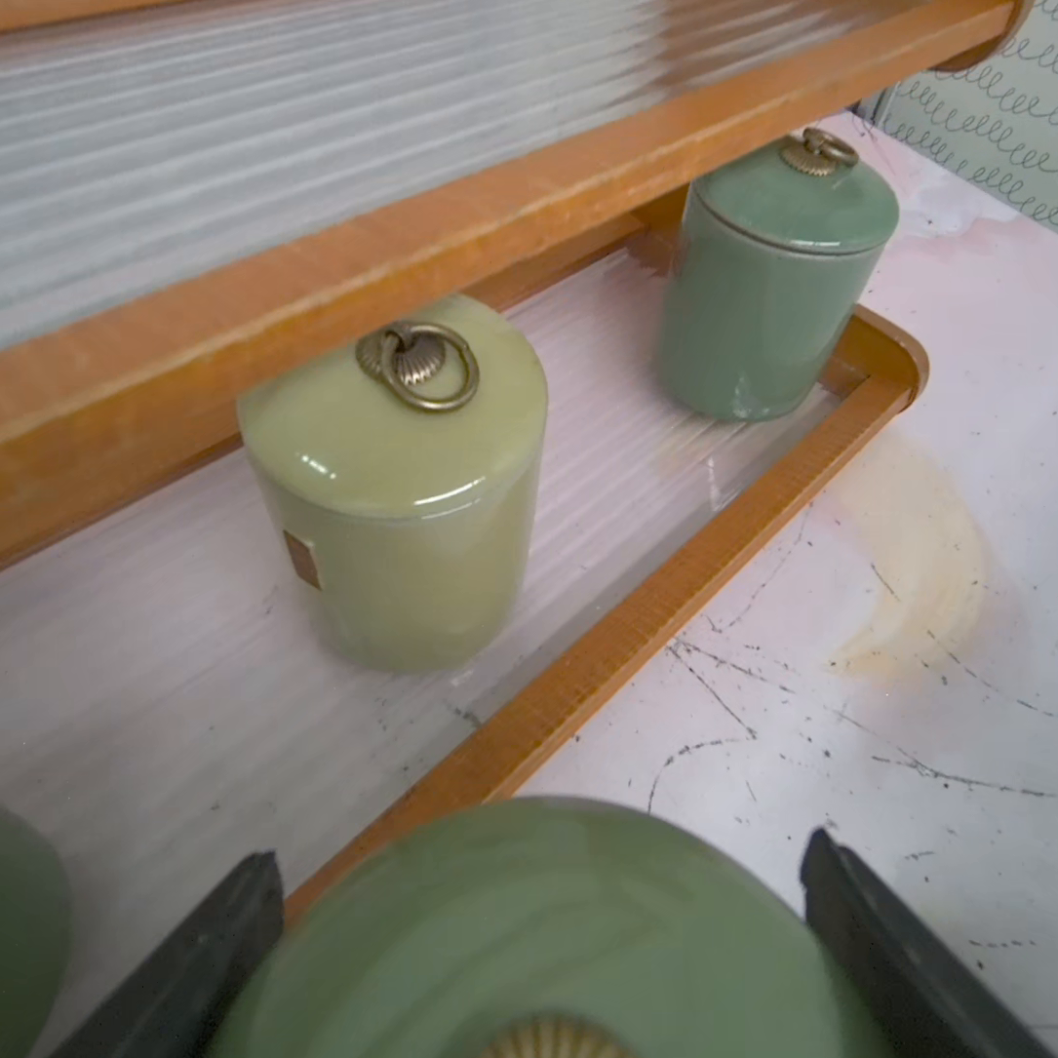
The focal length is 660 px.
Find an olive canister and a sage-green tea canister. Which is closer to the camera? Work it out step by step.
Olive canister: at (398, 439), depth ≈ 15.2 cm
Sage-green tea canister: at (788, 223), depth ≈ 23.4 cm
Depths: 15.2 < 23.4
Closer: olive canister
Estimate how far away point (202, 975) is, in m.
0.074
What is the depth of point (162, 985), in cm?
7.0
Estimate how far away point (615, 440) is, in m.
0.304
